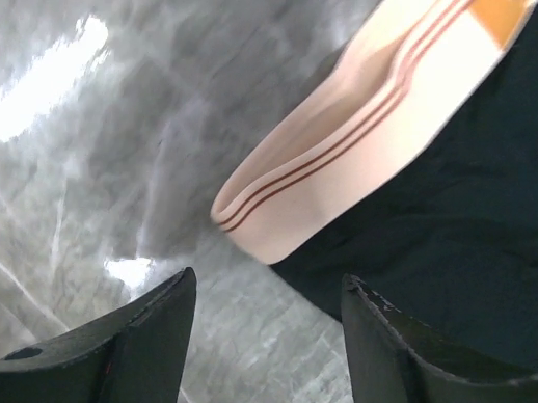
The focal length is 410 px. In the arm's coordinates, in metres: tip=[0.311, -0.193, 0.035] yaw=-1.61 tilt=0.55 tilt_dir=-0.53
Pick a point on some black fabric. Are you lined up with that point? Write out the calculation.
Black fabric: at (489, 240)
Spot straight below the gripper: (256, 257)
Offset right in the image ≈ 0.109 m
Offset up in the image ≈ -0.001 m
Image right, in the arm's axes = (cos(yaw), sin(yaw)) = (cos(-1.61), sin(-1.61)) = (-0.039, -0.999)
Image up, in the arm's axes = (-sin(yaw), cos(yaw)) = (0.999, -0.039)
Move = offset right · image right + offset up · image up = 0.109 · (-0.039, -0.999) + (-0.001) · (0.999, -0.039) = (-0.005, -0.109) m
Goal = tip + move = (0.311, -0.193) + (-0.005, -0.109) = (0.306, -0.302) m
Distance to move = √((-0.005)² + (-0.109)²) = 0.109 m
Lined up (within 0.02 m)? 0.109 ≥ 0.02, so no
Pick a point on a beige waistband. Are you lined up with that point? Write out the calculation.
Beige waistband: at (432, 41)
Spot straight below the gripper: (256, 257)
Offset right in the image ≈ 0.066 m
Offset up in the image ≈ 0.083 m
Image right, in the arm's axes = (cos(yaw), sin(yaw)) = (cos(-1.61), sin(-1.61)) = (-0.039, -0.999)
Image up, in the arm's axes = (-sin(yaw), cos(yaw)) = (0.999, -0.039)
Move = offset right · image right + offset up · image up = 0.066 · (-0.039, -0.999) + 0.083 · (0.999, -0.039) = (0.080, -0.069) m
Goal = tip + move = (0.311, -0.193) + (0.080, -0.069) = (0.391, -0.262) m
Distance to move = √(0.080² + (-0.069)²) = 0.106 m
Lined up (within 0.02 m)? 0.106 ≥ 0.02, so no
